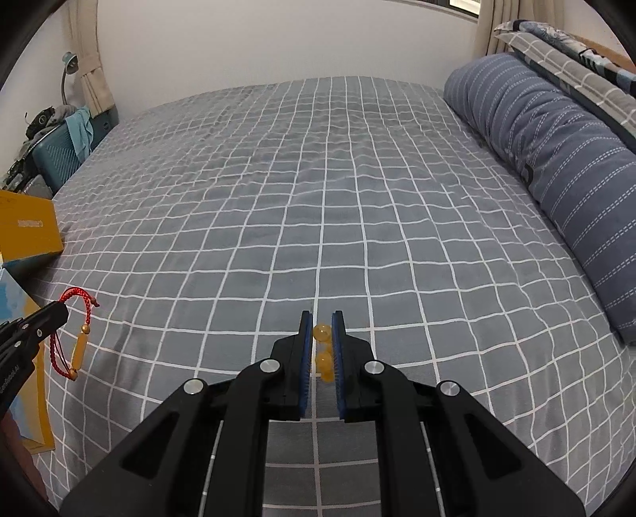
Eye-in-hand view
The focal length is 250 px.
Query: So how far away from us is point (191, 205) in this picture?
Result: 341mm.
Query: What is the depth value of point (221, 273)?
Result: 248mm.
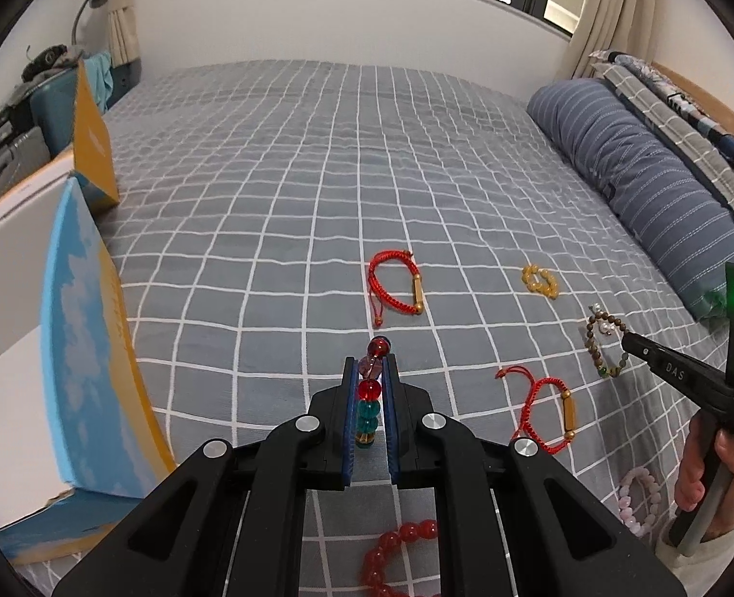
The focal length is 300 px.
Query: So how far away from us is point (149, 106) in this picture?
Result: 570mm.
Query: What is the depth value of point (490, 335)?
Result: 236mm.
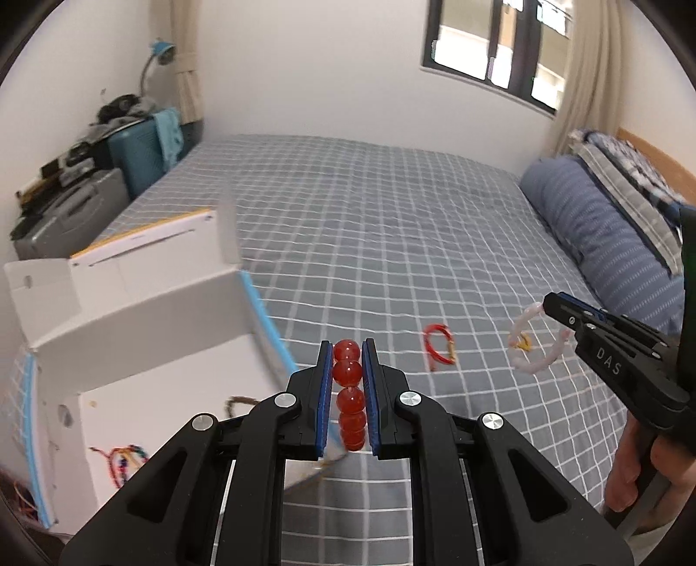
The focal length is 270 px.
Query: So how far away from us is point (146, 154) in this picture?
Result: 693mm.
Query: What is the depth value of point (372, 285)?
Result: 478mm.
